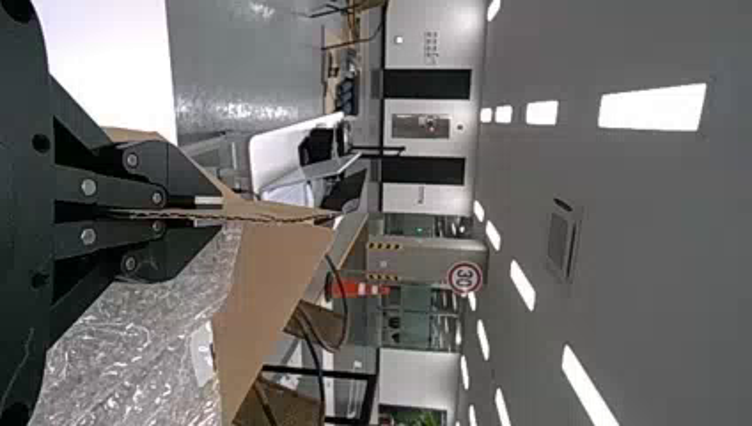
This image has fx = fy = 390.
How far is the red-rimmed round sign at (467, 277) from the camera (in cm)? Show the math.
Real size ≈ 43.3 cm
Endpoints: (449, 277), (481, 277)
Size in pixels = 481 - 449 = 32 px
Distance = focal length · real size / size in pixels = 390 · 43.3 / 32 = 527.7 cm
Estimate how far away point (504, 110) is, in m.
7.006
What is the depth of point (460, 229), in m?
10.773
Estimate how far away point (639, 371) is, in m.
2.630
